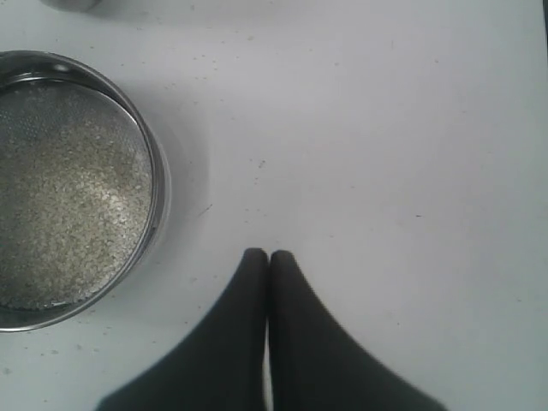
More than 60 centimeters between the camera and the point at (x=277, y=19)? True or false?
false
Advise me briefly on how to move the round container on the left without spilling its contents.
Grip the rim and keep it level.
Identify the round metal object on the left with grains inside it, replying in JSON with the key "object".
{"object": "sieve"}
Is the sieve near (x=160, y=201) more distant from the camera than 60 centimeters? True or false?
false
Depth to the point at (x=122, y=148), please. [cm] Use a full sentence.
The picture puts the point at (x=122, y=148) at a depth of 38 centimeters.
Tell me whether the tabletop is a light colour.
Yes, it is.
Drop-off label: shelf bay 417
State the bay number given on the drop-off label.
Bay 417
